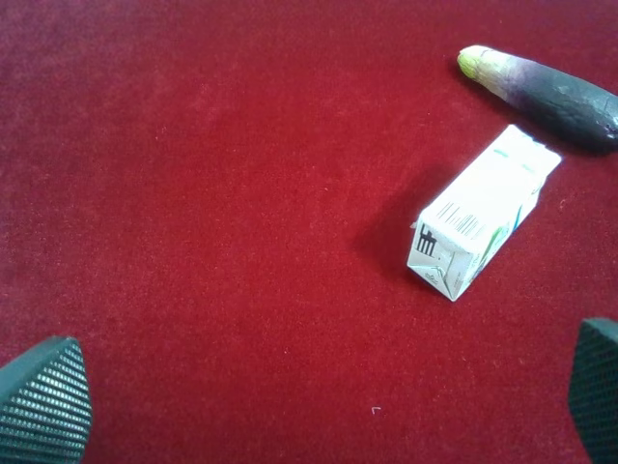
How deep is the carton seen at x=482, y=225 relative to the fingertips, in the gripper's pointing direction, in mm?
229 millimetres.
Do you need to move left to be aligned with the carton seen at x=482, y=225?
No.
